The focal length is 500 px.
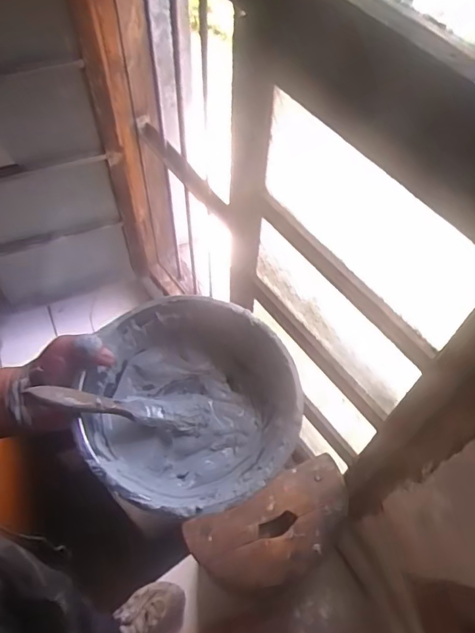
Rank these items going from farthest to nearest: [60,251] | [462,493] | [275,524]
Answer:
[60,251] → [275,524] → [462,493]

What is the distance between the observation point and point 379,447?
2.665ft

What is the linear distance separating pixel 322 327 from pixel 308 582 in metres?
0.629

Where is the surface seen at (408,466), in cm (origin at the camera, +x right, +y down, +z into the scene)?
(25.6, 22.5, 75.1)

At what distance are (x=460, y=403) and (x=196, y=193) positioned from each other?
2.242ft

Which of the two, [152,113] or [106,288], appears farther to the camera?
[106,288]

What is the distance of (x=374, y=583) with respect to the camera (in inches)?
49.37

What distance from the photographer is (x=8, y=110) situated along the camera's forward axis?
1.003 meters

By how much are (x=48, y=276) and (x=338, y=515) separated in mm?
951

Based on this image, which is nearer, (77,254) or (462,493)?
(462,493)

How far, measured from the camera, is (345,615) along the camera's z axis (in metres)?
1.174

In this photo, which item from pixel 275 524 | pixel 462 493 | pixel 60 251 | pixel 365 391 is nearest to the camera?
pixel 462 493

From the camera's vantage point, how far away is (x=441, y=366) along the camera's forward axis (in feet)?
1.936

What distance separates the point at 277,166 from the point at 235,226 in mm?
307

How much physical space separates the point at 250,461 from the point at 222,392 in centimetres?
8.2

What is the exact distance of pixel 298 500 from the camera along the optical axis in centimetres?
91.3

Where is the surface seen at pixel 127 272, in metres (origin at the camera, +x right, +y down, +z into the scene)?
(-0.312, -0.126, 1.415)

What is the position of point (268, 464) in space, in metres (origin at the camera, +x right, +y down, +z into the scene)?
(0.027, 0.130, 0.439)

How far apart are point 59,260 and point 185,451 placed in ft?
3.201

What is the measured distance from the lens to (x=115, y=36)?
96.7 cm

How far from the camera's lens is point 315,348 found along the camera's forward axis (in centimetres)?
85.6

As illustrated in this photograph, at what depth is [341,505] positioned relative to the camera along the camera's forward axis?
904mm
